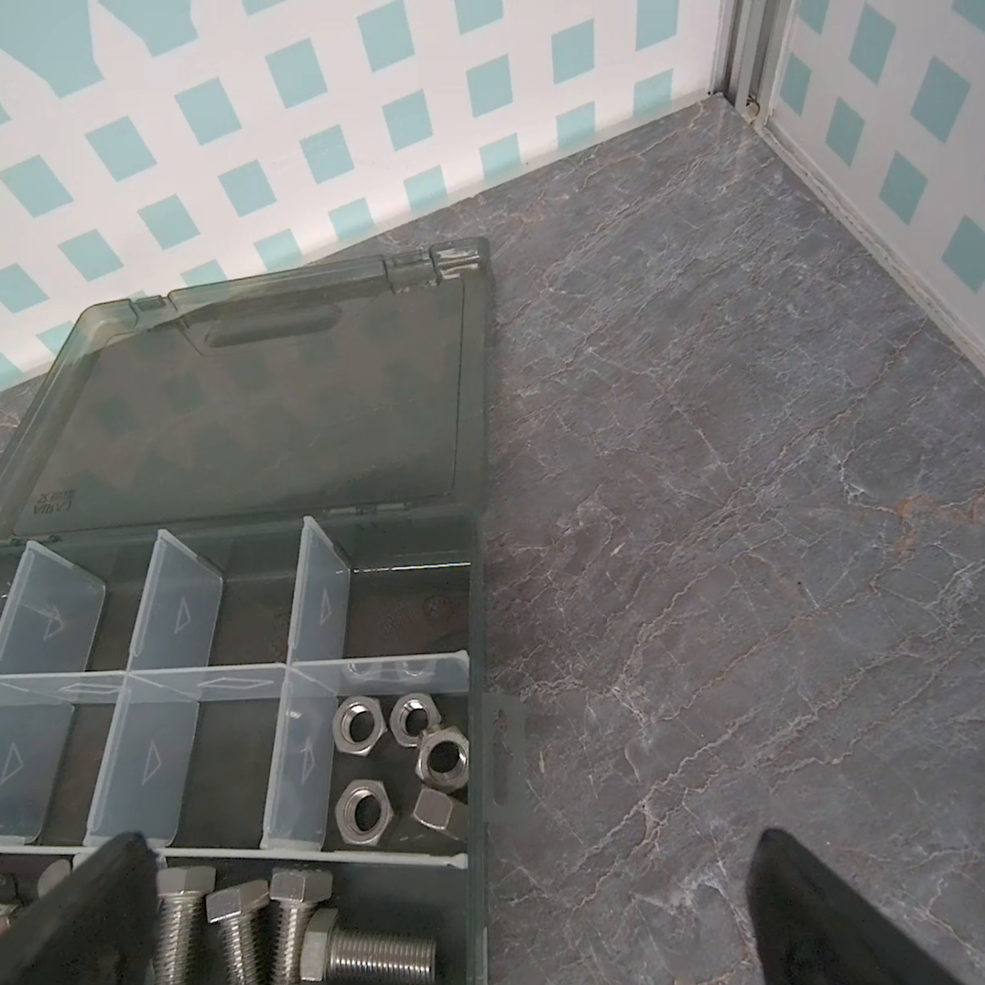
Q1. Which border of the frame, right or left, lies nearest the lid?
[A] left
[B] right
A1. A

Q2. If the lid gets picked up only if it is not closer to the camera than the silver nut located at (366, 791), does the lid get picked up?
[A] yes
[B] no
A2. A

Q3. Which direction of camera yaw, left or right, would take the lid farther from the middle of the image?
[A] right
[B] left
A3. A

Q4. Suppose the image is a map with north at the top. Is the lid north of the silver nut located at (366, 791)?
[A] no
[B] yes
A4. B

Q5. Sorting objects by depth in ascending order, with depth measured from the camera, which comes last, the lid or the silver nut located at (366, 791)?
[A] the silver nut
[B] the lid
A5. B

